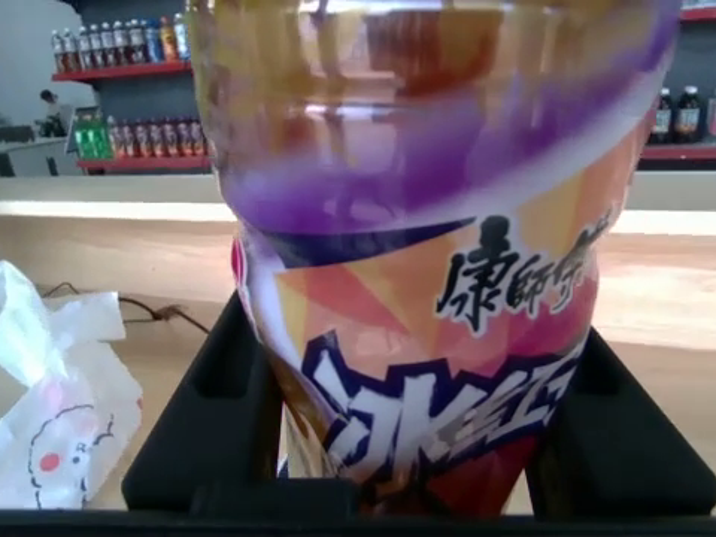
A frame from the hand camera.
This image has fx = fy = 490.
Find the distance between the bottle @ (x=433, y=284) and the camera. A rough figure will do.
Around 63 mm
